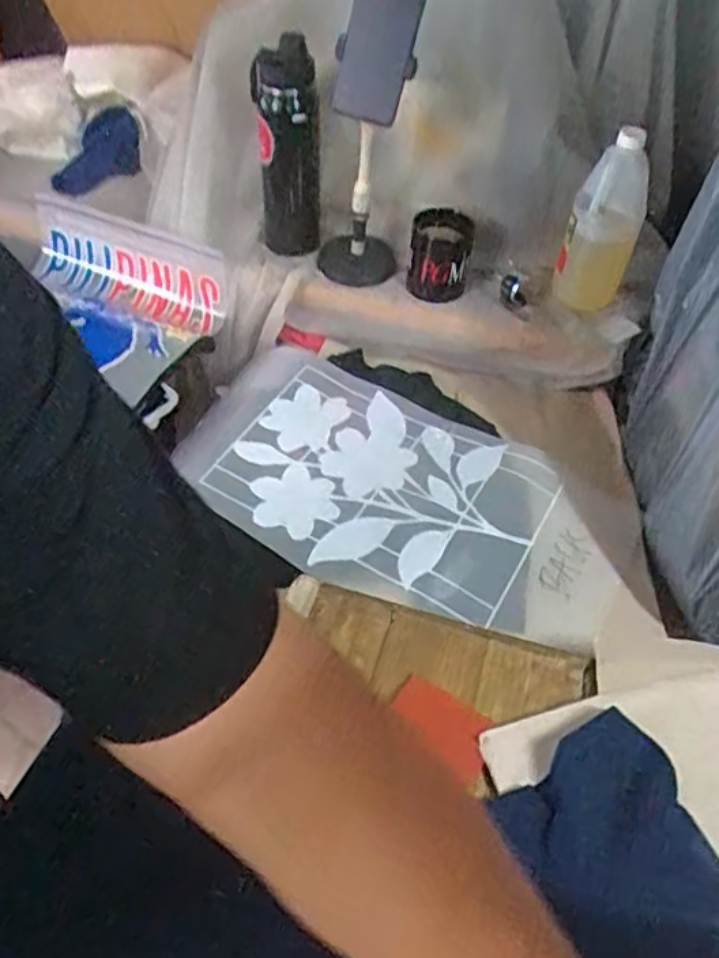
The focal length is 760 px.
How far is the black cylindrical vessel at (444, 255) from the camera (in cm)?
105.0
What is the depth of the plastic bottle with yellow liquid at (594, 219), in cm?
97.6
